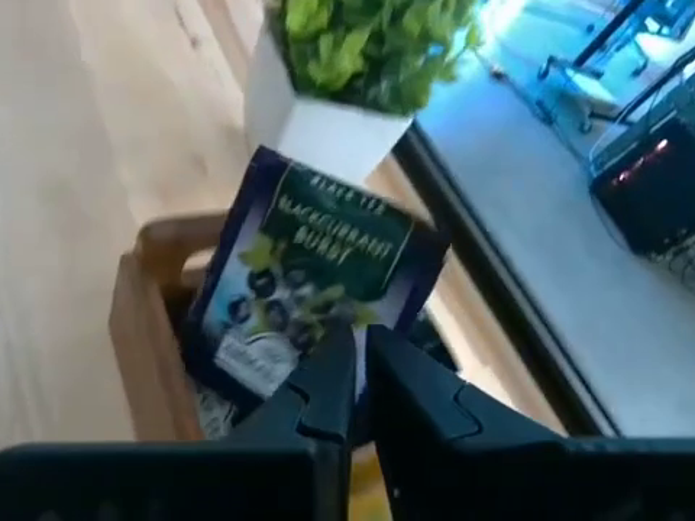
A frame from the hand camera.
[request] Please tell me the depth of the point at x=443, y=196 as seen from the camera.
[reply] 314 millimeters
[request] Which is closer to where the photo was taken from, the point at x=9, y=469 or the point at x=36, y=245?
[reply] the point at x=9, y=469
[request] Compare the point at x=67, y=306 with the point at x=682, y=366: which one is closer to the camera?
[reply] the point at x=67, y=306
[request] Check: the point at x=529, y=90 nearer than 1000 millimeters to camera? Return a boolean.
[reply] false
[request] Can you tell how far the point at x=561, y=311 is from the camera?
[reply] 1894 millimeters
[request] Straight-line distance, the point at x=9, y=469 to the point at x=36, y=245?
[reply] 182 millimeters
